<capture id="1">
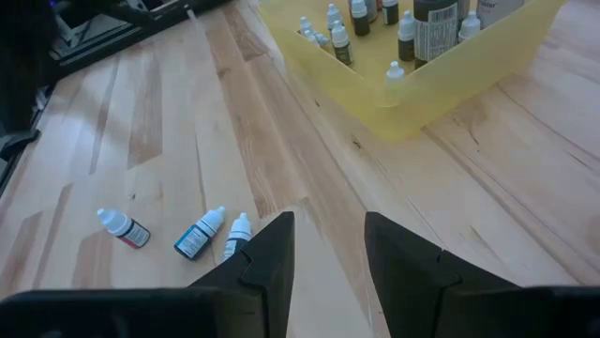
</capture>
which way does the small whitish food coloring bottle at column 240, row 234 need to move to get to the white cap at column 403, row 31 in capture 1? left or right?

Right.

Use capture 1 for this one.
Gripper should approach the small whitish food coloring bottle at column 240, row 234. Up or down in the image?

Down.

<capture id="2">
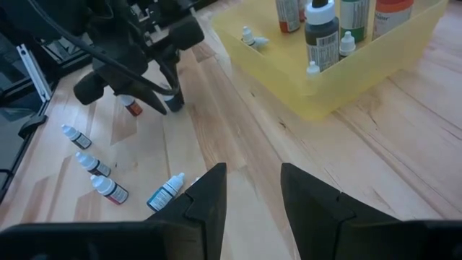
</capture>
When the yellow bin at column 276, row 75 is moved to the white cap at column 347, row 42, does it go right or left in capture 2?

Right.

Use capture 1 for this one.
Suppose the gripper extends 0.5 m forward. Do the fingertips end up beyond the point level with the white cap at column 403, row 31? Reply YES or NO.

YES.

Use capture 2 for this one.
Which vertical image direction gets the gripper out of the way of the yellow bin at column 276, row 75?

Down.

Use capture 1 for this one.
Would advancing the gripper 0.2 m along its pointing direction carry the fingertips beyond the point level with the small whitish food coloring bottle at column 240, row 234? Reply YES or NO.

YES.

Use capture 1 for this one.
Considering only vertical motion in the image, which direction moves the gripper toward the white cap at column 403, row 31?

Up.

